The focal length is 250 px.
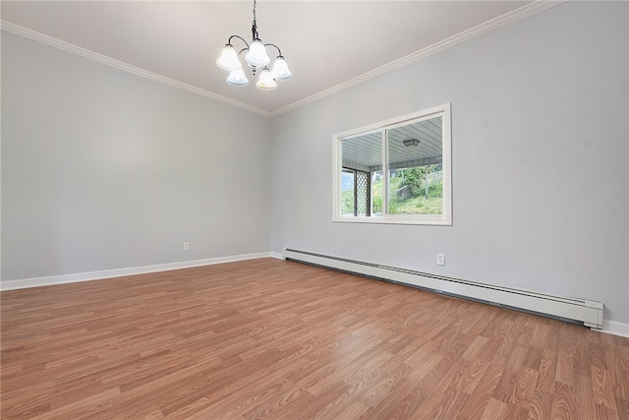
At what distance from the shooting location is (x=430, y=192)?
10.1ft

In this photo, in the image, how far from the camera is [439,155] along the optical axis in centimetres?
300

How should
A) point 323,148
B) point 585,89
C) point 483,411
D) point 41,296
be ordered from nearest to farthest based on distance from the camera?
point 483,411 < point 585,89 < point 41,296 < point 323,148

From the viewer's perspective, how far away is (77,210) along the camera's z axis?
3.17m

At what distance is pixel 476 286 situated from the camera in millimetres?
2539

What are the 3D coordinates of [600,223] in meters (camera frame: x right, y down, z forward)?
(2.29, 0.11, 2.04)

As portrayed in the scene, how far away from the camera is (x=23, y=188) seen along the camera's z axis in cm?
285

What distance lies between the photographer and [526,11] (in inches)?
93.4

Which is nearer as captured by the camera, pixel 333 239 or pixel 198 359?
pixel 198 359

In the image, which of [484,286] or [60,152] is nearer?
[484,286]

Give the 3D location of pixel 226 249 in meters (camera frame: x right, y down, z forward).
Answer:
(-1.59, 0.71, 4.57)

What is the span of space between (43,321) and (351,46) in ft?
13.1

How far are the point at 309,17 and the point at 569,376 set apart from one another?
3409 mm

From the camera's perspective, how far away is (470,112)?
271 cm

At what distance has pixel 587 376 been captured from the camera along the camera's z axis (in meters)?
1.39

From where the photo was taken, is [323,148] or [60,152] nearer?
[60,152]

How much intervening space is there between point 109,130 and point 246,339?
11.3 ft

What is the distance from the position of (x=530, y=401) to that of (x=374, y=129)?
3185 millimetres

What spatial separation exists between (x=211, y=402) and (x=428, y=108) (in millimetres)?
3347

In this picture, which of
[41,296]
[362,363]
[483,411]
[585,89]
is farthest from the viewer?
[41,296]

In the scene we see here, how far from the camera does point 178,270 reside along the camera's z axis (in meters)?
3.89

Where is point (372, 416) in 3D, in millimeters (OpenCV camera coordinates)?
(252, 888, 1092)

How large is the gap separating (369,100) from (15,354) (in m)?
4.15
